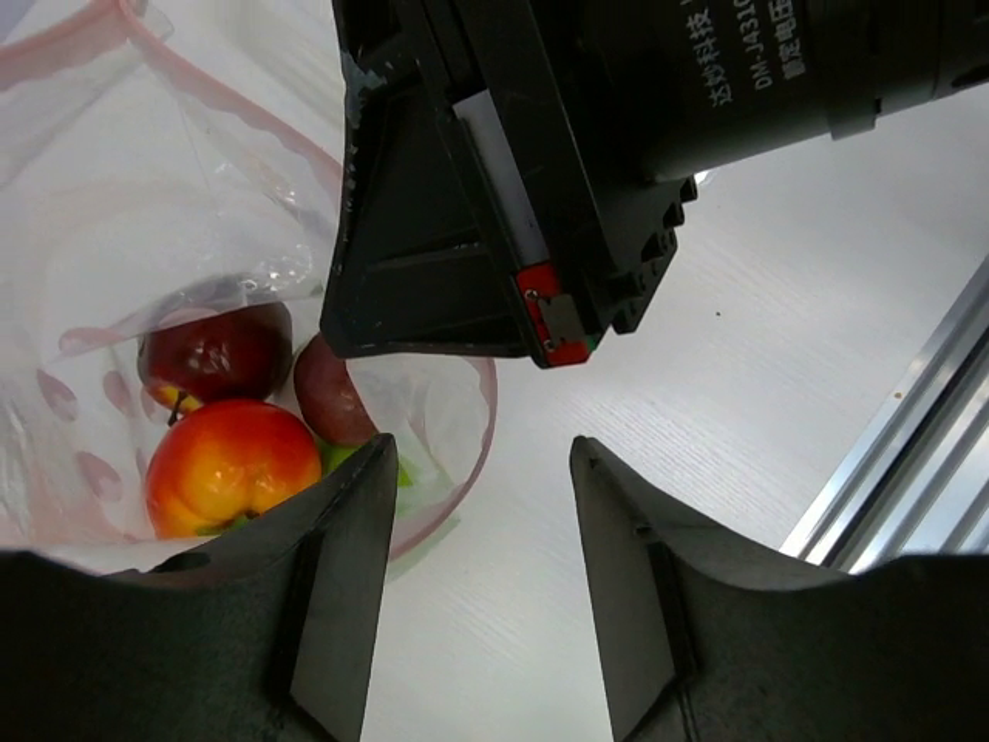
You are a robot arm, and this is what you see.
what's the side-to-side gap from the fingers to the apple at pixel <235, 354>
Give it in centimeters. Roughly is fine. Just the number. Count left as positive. 15
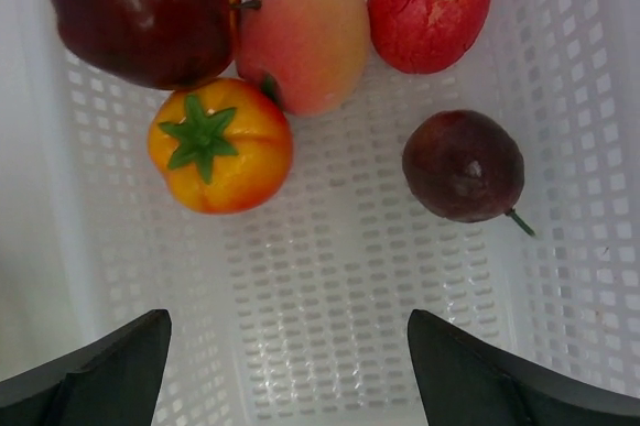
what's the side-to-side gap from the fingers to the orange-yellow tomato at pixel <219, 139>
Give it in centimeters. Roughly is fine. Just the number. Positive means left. 4
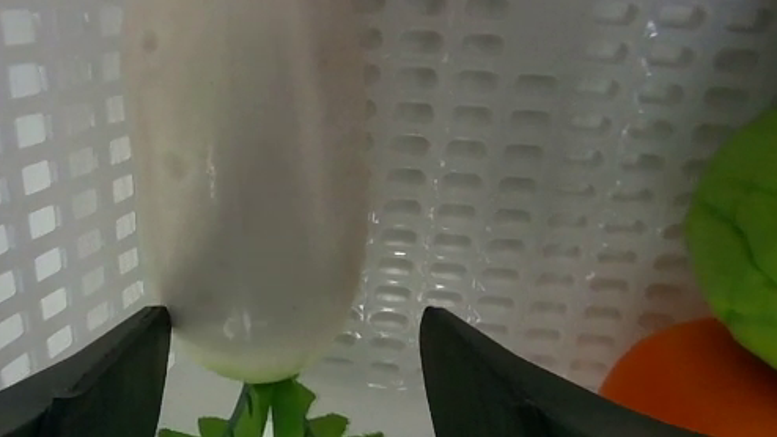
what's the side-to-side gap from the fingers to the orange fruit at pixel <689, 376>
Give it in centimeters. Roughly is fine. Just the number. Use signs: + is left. -10
